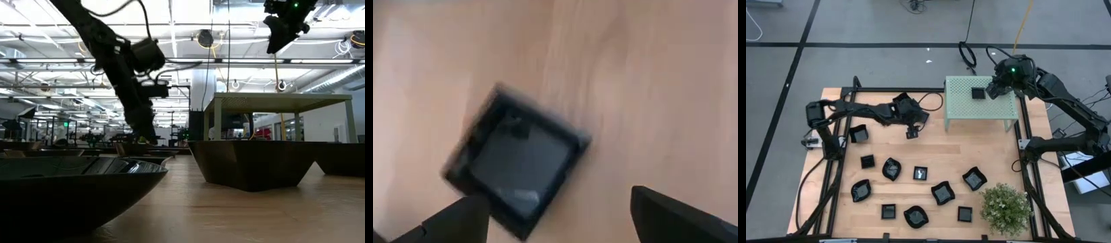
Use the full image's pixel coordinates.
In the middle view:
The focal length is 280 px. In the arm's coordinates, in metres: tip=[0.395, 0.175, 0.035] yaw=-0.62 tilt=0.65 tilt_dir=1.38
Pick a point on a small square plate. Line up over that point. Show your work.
Small square plate: pixel (515, 161)
Where the gripper would land: (573, 200)
Error right in the image ≈ -0.029 m
Error up in the image ≈ 0.021 m
Image right, in the arm's axes = (cos(yaw), sin(yaw)) = (cos(-0.62), sin(-0.62)) = (0.814, -0.581)
Image up, in the arm's axes = (-sin(yaw), cos(yaw)) = (0.581, 0.814)
Move = error right · image right + error up · image up = -0.029 · (0.814, -0.581) + 0.021 · (0.581, 0.814) = (-0.011, 0.034) m
Goal = tip + move = (0.395, 0.175) + (-0.011, 0.034) = (0.384, 0.209) m
Distance to move = √((-0.011)² + 0.034²) = 0.036 m
Lined up before the move (within 0.02 m)? 0.036 ≥ 0.02, so no
